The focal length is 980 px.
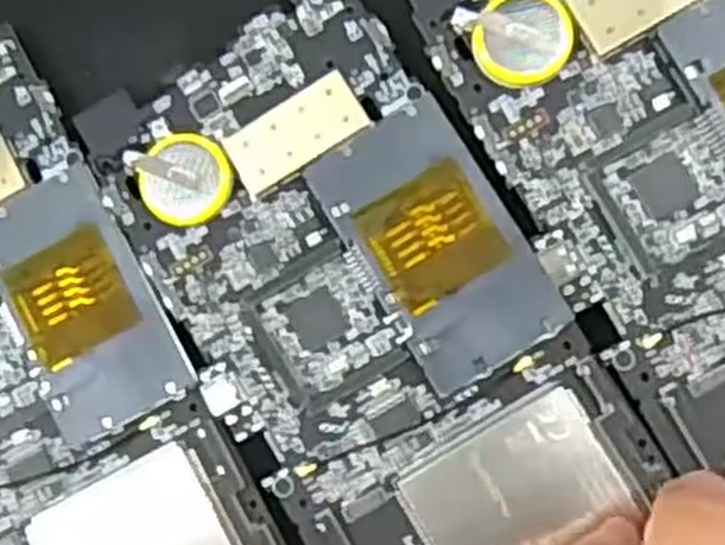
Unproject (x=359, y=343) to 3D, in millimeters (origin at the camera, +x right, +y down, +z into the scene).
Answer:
(-1, 15, 210)

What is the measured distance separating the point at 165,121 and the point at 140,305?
0.137ft

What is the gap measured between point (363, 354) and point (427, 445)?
0.023 meters

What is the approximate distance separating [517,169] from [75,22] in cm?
10.8

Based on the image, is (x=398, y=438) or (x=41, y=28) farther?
(x=41, y=28)

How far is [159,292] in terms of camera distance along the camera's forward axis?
21.2cm

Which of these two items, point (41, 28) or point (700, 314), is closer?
point (700, 314)

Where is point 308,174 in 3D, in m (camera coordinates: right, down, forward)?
(-0.012, -0.021, 0.213)

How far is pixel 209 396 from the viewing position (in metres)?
0.210

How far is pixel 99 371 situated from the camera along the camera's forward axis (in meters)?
0.210

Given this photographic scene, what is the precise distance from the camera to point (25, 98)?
22.3cm

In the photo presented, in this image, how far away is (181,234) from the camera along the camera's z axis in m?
0.215

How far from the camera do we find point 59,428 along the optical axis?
210 millimetres

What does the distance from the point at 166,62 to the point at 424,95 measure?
0.060 metres

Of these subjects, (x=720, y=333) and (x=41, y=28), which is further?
(x=41, y=28)

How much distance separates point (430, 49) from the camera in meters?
0.214

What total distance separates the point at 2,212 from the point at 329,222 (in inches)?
2.95

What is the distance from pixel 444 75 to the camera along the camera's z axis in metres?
0.214

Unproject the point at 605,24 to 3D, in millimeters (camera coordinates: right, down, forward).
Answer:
(50, -51, 210)

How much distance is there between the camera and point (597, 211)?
0.209 meters

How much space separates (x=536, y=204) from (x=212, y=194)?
0.070 m
